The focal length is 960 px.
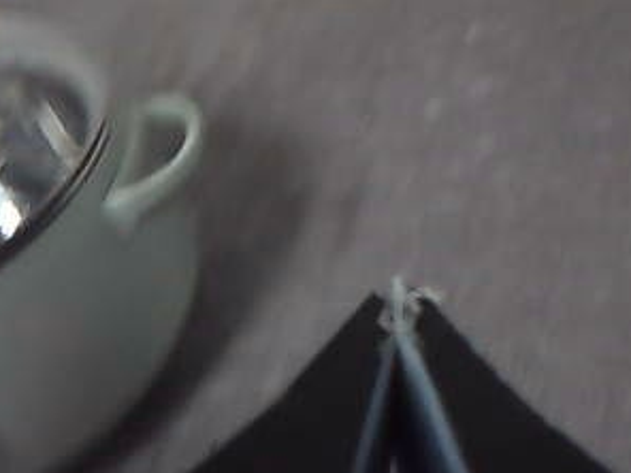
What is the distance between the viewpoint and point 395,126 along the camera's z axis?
0.589 m

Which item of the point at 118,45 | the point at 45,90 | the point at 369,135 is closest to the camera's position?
the point at 45,90

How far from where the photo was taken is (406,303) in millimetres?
127

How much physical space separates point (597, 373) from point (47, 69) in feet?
0.989

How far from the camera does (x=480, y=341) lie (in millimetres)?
463

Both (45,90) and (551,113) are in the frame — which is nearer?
(45,90)

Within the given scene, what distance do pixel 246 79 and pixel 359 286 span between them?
217 millimetres

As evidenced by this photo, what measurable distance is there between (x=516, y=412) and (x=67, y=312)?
1.109 feet

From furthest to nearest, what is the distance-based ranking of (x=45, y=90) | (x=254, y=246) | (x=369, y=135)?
(x=369, y=135) → (x=254, y=246) → (x=45, y=90)

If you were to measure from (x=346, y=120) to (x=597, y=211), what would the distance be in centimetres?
17.9

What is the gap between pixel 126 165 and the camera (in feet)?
1.422

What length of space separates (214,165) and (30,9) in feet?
0.974

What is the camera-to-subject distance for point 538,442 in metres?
0.091

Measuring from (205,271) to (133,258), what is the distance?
0.108 metres

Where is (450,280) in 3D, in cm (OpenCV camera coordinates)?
(6.9, 2.3, 49.4)

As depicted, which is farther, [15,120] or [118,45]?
[118,45]

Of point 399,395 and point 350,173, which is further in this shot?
point 350,173

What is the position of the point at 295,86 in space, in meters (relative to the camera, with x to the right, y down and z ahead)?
(-0.014, -0.101, 0.646)

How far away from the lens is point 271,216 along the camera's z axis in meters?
0.562

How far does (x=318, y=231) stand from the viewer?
1.783 feet

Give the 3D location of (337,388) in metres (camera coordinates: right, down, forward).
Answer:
(0.002, 0.016, 0.102)

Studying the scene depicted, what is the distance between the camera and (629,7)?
2.012ft

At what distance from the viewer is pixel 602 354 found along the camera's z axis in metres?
0.440
